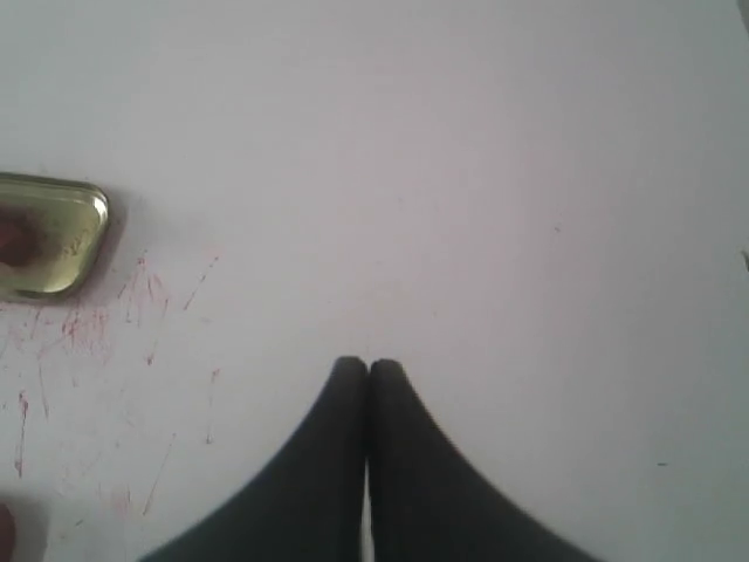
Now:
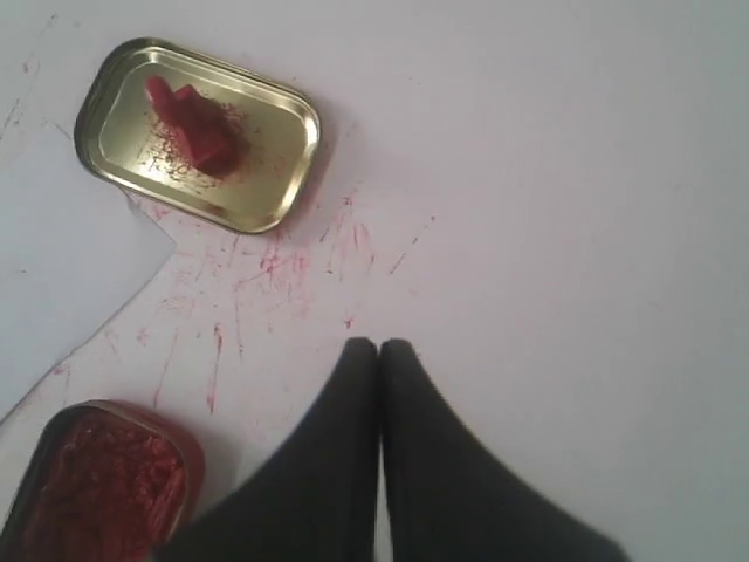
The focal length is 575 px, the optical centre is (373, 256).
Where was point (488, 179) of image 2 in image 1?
[257, 220]
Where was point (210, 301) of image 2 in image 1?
[14, 373]
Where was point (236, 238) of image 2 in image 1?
[38, 312]
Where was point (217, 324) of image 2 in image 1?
[21, 392]
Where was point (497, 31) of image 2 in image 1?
[248, 118]
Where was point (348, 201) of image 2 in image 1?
[141, 261]
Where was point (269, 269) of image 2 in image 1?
[71, 332]
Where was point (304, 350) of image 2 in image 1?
[109, 394]
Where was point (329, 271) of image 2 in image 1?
[128, 320]
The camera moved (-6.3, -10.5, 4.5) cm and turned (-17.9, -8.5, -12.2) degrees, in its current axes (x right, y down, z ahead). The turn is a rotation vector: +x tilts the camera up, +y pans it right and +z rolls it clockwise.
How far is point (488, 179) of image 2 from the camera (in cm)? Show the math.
Same point in image 1: (257, 220)
Lens distortion: small
Corrected for the turn = (257, 220) rotated by (17.9, 8.5, 12.2) degrees = (369, 17)
Parallax in y = 17 - 179 = -162 px
Pixels from centre = 17 - 256 = -239 px
Depth = (focal length * move down - pixels from centre * move ahead) / parallax = (575 * (-10.5) - (-239) * 4.5) / (-162) = (-6037.5 - (-1075.5)) / (-162) = -4962 / (-162) = 30.6 cm
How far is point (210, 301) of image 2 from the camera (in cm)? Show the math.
Same point in image 1: (14, 373)
Lens distortion: small
Corrected for the turn = (14, 373) rotated by (17.9, 8.5, 12.2) degrees = (125, 126)
Parallax in y = 126 - 301 = -175 px
Pixels from centre = 126 - 256 = -130 px
Depth = (focal length * move down - pixels from centre * move ahead) / parallax = (575 * (-10.5) - (-130) * 4.5) / (-175) = (-6037.5 - (-585)) / (-175) = -5452.5 / (-175) = 31.2 cm
